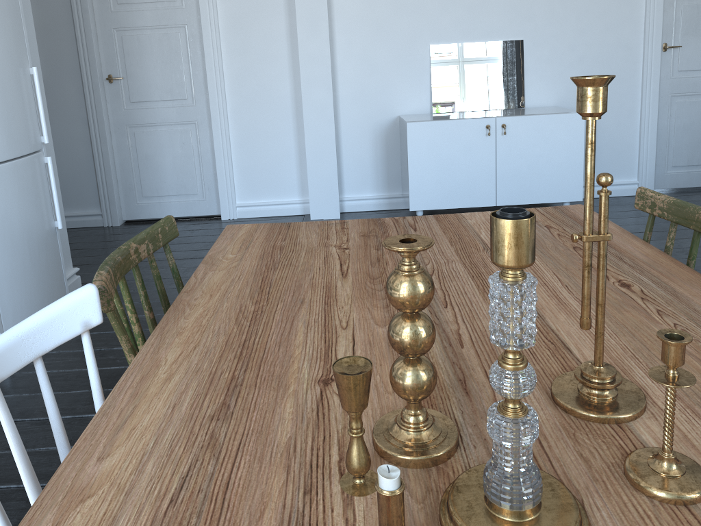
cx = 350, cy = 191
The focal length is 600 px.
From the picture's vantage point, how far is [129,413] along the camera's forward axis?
2.60 feet

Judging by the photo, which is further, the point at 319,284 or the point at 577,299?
the point at 319,284

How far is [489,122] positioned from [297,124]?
1.44 metres

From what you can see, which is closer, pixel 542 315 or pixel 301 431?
pixel 301 431

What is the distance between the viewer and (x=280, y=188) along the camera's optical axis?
469 centimetres

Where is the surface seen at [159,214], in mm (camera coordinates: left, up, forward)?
(1509, -181, 4772)

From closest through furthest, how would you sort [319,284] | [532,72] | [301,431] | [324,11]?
[301,431], [319,284], [324,11], [532,72]

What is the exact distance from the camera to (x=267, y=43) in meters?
4.46

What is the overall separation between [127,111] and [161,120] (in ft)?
0.86

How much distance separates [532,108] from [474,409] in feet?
24.3

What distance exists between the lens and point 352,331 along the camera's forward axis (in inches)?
39.5

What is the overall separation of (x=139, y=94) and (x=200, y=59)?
540 mm

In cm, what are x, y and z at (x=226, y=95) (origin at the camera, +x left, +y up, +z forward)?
(93, 72, 454)

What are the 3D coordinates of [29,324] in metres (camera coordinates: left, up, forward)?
(0.44, -0.18, 0.84)

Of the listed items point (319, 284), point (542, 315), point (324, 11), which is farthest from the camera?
point (324, 11)

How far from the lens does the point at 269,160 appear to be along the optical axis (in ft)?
15.2

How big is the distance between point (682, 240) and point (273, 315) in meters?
3.30

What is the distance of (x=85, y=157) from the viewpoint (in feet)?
15.1

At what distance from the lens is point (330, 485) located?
25.2 inches

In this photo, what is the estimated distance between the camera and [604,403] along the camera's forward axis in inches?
29.3

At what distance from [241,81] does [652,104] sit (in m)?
3.11

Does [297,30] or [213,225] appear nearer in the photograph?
[297,30]

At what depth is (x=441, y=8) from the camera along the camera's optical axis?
14.5ft
